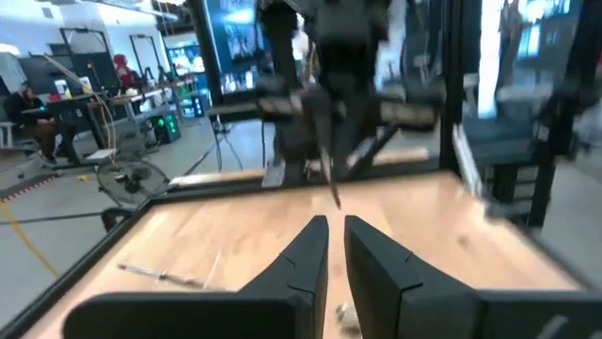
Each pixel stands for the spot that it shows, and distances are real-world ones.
The spot at pixel x=418, y=170 lies at a distance from the spot at pixel x=490, y=140 of about 123.8 cm.
The spot at pixel x=66, y=258 lies at a distance from the spot at pixel x=304, y=107 of about 253.8 cm.
The spot at pixel x=303, y=179 lies at a distance from the spot at pixel x=35, y=192 of about 415.8 cm.
Compared with the spot at pixel x=304, y=107, the spot at pixel x=66, y=258 is farther from the lens by 181.2 cm.
The estimated depth of the spot at pixel x=303, y=179 from the camera is 73.9 cm.
Looking through the camera, the spot at pixel x=418, y=170 is about 71.6 cm away.
Checking the spot at pixel x=162, y=202 against the spot at pixel x=490, y=140, the one with less depth is the spot at pixel x=162, y=202.
